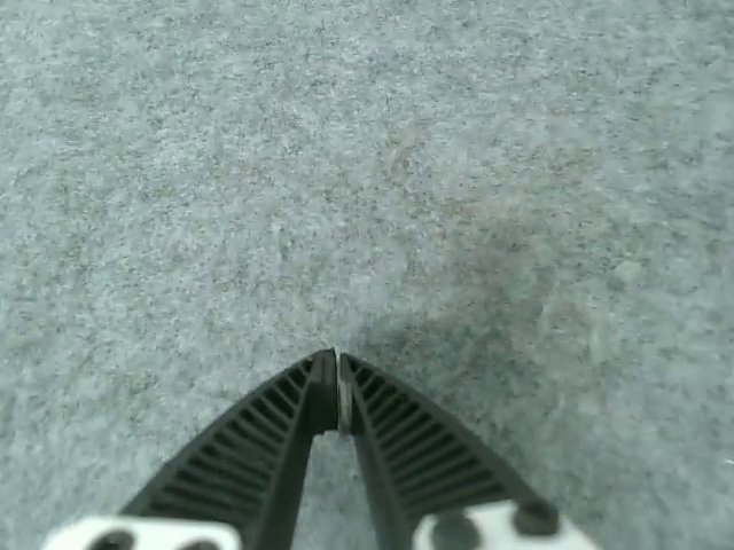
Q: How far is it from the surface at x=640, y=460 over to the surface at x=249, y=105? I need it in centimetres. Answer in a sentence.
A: Measured point to point, the surface at x=640, y=460 and the surface at x=249, y=105 are 20.4 centimeters apart.
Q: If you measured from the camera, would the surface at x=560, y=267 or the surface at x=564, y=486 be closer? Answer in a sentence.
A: Comparing the surface at x=560, y=267 with the surface at x=564, y=486, the nearer to the camera is the surface at x=564, y=486.
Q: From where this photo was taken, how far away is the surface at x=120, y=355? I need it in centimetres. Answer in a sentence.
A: Measured from the camera, the surface at x=120, y=355 is 18.1 centimeters away.
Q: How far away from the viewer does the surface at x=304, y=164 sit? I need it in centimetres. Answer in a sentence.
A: From where the picture was taken, the surface at x=304, y=164 is about 21.6 centimeters away.
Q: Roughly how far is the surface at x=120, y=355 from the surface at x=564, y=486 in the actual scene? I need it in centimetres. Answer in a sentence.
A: The estimated distance from the surface at x=564, y=486 to the surface at x=120, y=355 is 15.3 centimeters.
